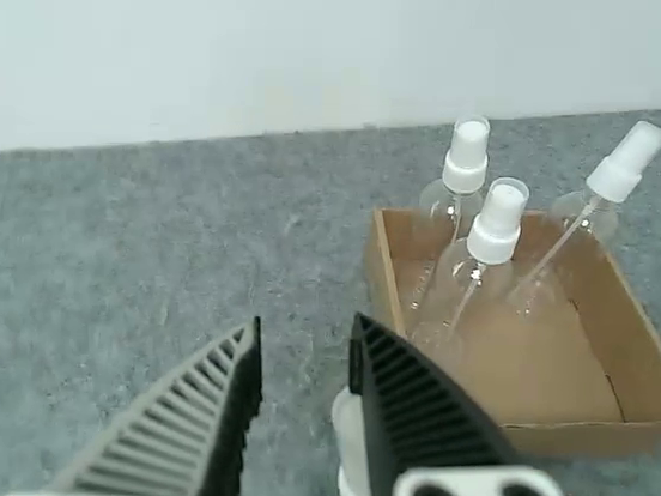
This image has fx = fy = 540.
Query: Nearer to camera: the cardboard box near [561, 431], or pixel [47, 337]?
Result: the cardboard box near [561, 431]
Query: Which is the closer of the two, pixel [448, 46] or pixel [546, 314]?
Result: pixel [546, 314]
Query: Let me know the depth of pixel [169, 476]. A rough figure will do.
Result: 3 inches
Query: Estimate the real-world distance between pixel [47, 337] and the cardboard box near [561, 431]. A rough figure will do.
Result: 11 inches
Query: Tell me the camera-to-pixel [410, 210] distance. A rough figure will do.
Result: 13 inches
